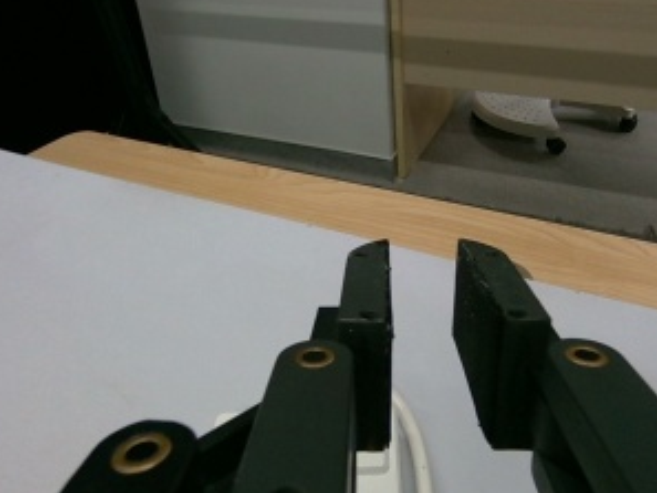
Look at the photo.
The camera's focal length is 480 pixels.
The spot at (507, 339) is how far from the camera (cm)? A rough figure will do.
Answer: 7
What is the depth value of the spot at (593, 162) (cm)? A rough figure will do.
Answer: 157
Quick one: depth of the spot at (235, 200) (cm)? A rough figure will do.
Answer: 47
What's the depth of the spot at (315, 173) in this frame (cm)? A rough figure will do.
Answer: 160
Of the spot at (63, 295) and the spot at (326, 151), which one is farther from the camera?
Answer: spot at (326, 151)
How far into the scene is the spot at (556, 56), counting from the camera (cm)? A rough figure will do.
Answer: 118
